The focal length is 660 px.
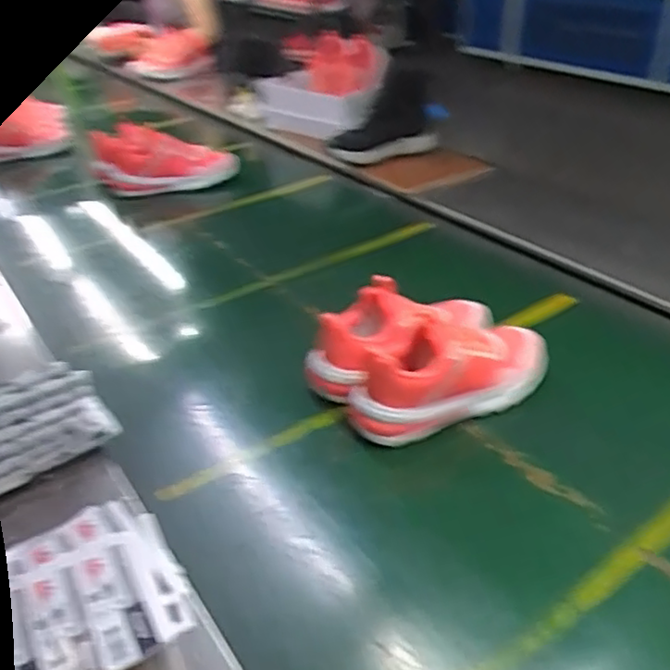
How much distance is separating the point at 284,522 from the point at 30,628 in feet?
0.84

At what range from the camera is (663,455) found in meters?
1.05

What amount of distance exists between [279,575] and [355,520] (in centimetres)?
11.4

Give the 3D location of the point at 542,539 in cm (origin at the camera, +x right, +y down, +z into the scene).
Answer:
(21.5, 21.3, 68.8)

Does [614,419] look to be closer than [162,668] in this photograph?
No

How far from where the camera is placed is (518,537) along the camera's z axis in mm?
697

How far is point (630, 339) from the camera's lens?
101.0 centimetres

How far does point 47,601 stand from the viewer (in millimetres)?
568

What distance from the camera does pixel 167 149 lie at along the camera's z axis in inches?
58.82

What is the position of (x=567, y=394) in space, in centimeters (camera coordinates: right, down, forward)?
(37.7, 9.7, 107.3)

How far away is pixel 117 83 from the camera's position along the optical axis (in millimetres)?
2349

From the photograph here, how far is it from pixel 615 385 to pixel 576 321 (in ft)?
0.42

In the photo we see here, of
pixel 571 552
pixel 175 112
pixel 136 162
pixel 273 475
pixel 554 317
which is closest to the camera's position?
pixel 571 552

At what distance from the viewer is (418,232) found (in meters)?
1.24

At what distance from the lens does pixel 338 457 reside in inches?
30.59

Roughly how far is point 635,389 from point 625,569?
489 millimetres

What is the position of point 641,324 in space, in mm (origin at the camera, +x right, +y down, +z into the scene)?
(462, -16, 999)

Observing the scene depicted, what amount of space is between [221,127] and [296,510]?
1.52 meters

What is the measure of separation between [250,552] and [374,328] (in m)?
0.33

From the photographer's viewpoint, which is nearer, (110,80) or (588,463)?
(588,463)

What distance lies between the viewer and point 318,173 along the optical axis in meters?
1.54

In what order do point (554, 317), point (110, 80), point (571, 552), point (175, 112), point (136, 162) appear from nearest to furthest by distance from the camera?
point (571, 552) < point (554, 317) < point (136, 162) < point (175, 112) < point (110, 80)

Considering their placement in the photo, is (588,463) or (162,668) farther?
(588,463)
